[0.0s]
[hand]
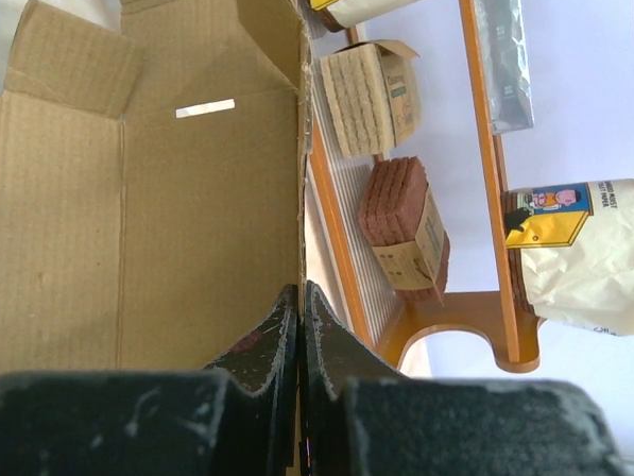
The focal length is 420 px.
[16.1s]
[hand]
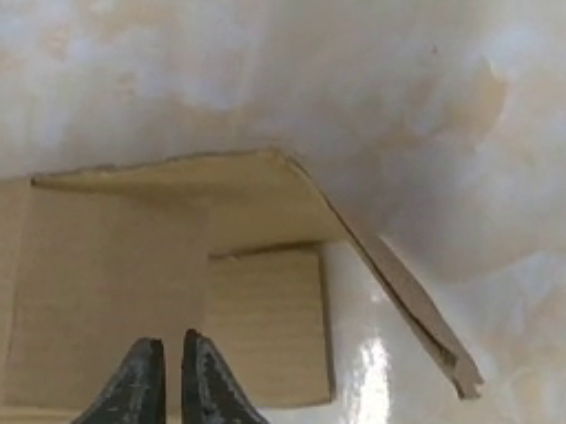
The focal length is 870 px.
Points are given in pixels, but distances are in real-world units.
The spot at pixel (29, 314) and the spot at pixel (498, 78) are 6 inches apart.
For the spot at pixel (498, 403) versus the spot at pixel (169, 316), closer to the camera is the spot at pixel (169, 316).
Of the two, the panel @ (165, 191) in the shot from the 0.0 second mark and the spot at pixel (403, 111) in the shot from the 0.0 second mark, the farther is the spot at pixel (403, 111) in the shot from the 0.0 second mark.
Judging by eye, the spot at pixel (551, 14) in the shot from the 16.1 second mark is 9 inches from the camera.
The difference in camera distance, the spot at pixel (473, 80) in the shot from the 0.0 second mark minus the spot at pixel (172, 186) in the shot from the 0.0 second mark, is 6 inches.
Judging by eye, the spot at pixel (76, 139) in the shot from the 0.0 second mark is 7 inches from the camera.
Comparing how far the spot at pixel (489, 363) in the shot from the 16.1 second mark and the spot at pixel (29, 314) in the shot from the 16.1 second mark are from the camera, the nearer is the spot at pixel (29, 314) in the shot from the 16.1 second mark.
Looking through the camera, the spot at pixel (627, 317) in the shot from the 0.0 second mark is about 14 inches away.
